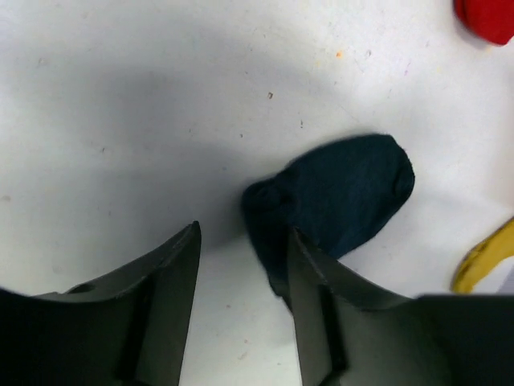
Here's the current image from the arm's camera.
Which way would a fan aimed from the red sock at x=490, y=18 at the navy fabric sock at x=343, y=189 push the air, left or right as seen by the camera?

left

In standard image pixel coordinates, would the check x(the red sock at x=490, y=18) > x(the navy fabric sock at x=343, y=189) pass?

yes

